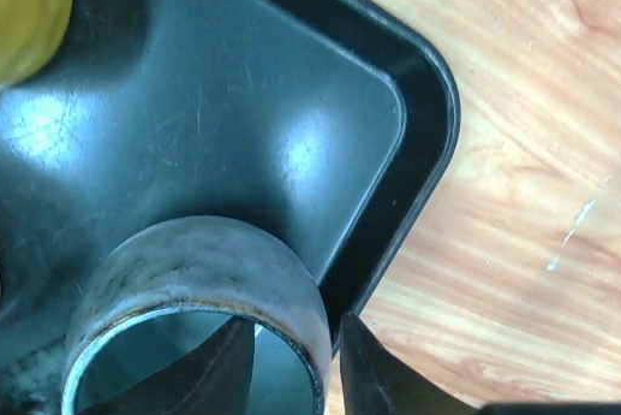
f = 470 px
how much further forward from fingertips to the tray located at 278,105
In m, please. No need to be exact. ~0.10 metres
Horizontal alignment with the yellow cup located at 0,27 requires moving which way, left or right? left
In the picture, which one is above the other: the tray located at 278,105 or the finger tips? the tray located at 278,105
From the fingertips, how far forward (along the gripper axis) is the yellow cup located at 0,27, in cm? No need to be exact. ~4 centimetres
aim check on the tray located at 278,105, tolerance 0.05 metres yes
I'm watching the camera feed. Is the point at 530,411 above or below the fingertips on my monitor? below
